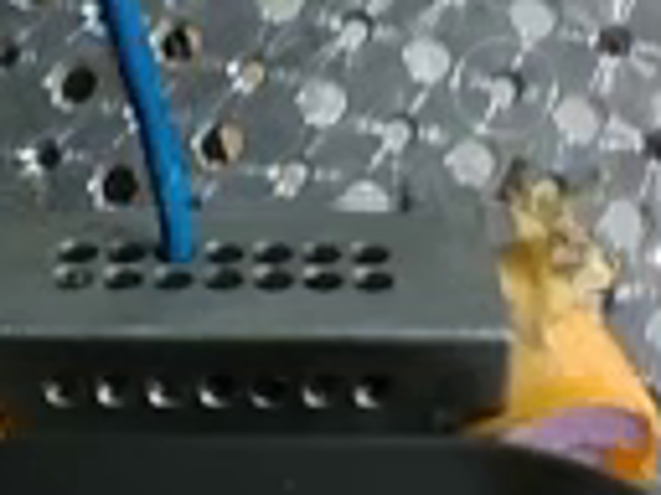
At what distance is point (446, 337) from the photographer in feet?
0.366

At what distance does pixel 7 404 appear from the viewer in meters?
0.114

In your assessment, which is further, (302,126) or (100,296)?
(302,126)

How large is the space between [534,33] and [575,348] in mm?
161

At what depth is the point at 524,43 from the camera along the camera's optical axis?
273 millimetres

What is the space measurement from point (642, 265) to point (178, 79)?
87mm

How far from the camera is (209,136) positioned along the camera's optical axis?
0.896 ft

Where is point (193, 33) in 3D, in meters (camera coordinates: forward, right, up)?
(0.274, -0.024, 0.038)

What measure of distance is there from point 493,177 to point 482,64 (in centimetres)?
2.0

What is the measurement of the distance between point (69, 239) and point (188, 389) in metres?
0.017

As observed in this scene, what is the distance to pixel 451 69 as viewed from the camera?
0.272m

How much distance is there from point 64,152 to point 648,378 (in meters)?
0.109

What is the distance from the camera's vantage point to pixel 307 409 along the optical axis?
11.3cm

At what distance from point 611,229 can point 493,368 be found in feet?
0.538

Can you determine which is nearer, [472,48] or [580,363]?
[580,363]

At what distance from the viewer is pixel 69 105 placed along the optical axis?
0.896ft

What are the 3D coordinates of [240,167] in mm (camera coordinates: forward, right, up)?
(272, -16, 14)

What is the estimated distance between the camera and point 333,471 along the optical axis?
0.086 m

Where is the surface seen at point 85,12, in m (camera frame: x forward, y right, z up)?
(0.272, -0.044, 0.042)

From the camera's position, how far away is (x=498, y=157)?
0.893ft
